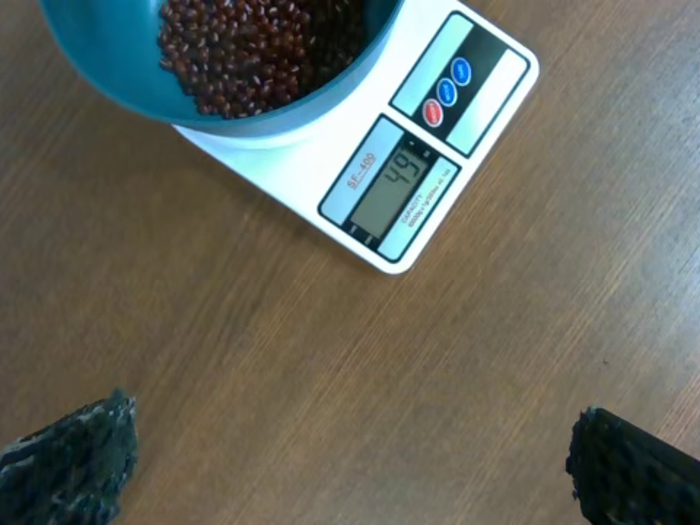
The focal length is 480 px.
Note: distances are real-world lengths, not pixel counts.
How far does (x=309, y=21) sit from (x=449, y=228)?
5.47 inches

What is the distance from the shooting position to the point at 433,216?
0.884 ft

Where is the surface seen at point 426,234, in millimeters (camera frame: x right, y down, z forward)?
(44, -16, 269)

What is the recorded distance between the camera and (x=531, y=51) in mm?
285

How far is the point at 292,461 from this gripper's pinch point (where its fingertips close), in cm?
20.8

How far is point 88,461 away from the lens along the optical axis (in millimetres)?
80

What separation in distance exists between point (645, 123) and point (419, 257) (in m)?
0.156

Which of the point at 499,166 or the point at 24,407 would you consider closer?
the point at 499,166

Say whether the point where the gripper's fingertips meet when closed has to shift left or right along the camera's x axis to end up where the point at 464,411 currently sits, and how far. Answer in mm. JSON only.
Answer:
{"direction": "right", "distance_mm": 65}

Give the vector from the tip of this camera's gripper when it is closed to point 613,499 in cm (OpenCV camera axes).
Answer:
(4.7, 0.9, -1.1)

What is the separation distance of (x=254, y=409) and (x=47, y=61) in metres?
0.269

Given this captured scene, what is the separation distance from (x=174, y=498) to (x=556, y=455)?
22.8 centimetres

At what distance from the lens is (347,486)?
27.7 cm

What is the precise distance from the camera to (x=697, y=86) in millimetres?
273

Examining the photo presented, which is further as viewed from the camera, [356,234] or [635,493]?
[356,234]

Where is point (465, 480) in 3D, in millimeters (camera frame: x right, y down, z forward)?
(67, 126, 270)

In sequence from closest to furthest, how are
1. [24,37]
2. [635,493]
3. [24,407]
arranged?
[635,493] < [24,407] < [24,37]

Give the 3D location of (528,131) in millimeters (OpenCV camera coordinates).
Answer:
(108, -78, 282)

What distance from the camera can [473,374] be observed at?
10.80 inches

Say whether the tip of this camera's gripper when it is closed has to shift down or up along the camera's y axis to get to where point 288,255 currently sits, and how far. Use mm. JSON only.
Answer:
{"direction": "up", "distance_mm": 38}

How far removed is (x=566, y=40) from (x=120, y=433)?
0.310 meters

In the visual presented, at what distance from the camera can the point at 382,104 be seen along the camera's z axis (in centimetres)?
27.0

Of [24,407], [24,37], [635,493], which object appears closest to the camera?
[635,493]

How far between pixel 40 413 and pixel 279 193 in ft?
0.683

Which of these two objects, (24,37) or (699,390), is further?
(24,37)

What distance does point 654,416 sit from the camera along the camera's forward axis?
0.262m

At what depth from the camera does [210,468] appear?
11.29 inches
